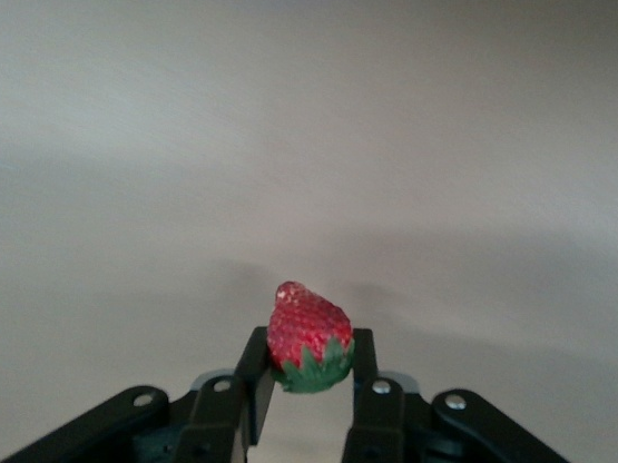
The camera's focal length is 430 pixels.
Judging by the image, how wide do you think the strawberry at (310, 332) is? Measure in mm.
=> about 29 mm
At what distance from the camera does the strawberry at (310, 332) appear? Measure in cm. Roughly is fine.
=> about 14 cm
